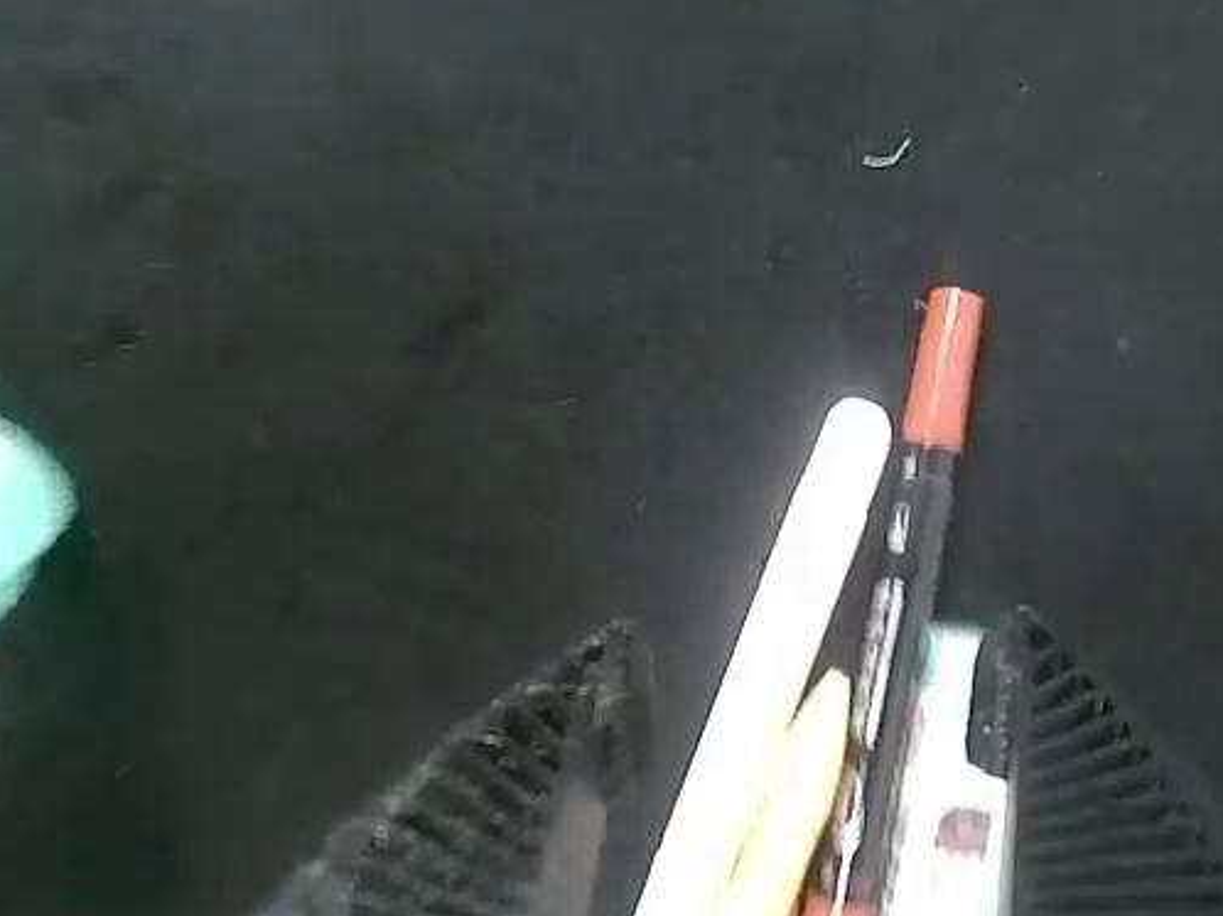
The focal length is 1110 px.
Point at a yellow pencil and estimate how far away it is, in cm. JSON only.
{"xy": [764, 882], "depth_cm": 17.8}
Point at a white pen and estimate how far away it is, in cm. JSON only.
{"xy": [779, 600], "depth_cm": 18.2}
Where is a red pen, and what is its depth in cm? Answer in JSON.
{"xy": [934, 389], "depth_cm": 18.5}
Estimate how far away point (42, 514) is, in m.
0.179
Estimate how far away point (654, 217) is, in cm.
18.8
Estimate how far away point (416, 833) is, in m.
0.098
